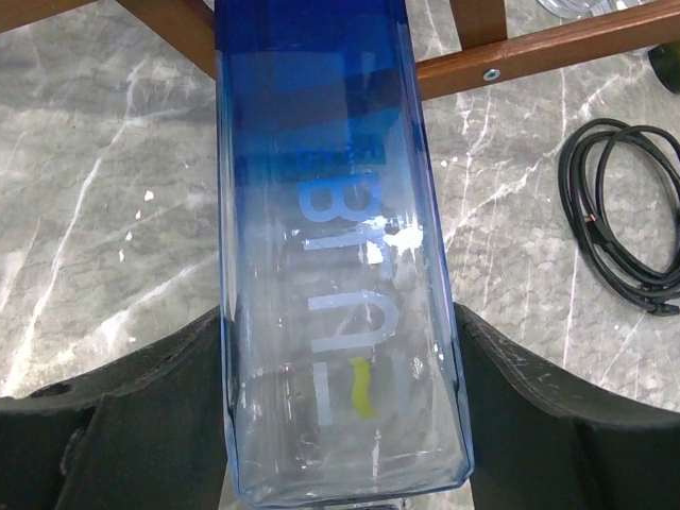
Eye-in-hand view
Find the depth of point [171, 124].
Roughly 0.223m from the viewpoint.
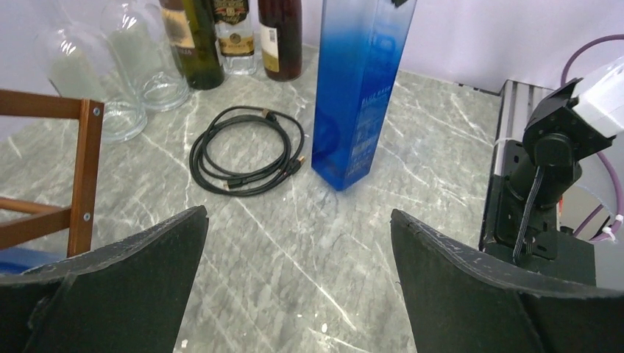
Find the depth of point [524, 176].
Roughly 0.406m from the viewpoint.
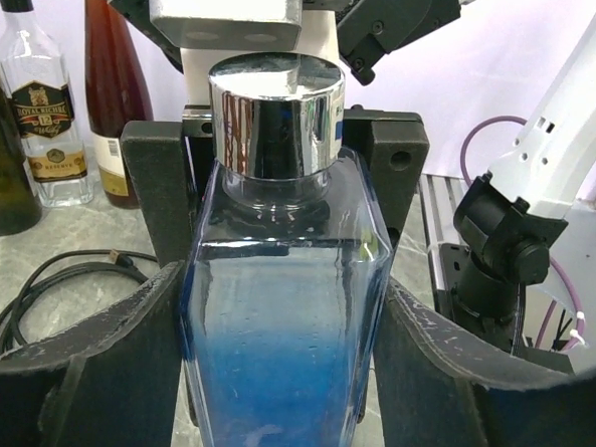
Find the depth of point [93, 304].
Roughly 0.442m from the viewpoint.
